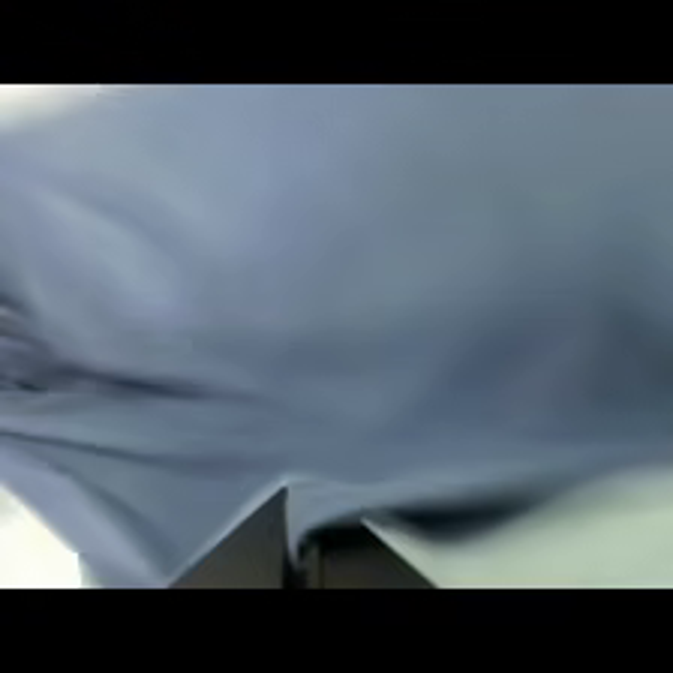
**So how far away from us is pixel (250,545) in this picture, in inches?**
5.9 inches

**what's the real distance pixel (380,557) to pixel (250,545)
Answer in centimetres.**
2.8 centimetres

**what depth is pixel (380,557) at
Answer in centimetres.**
14.4 centimetres

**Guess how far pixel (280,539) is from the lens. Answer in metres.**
0.155 metres

